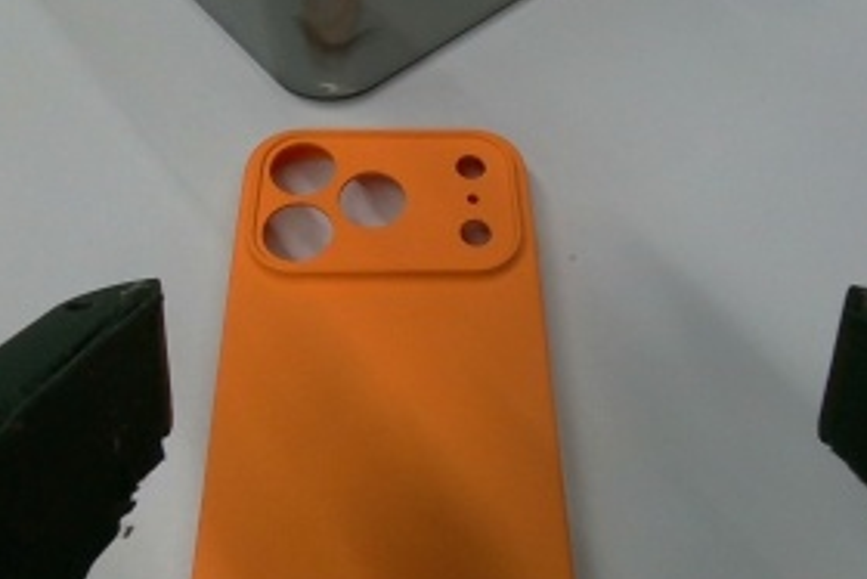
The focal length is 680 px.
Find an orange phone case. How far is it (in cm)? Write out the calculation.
Position in the image: (388, 388)
Edges: (218, 376), (549, 376)
Size in the image = 549 - 218 = 331 px
Actual size ~ 7.3 cm
Distance = focal length * actual size / size in the image = 680 * 7.3 / 331 = 15.0 cm
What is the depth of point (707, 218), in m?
0.19
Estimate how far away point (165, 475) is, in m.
0.15
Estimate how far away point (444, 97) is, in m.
0.20
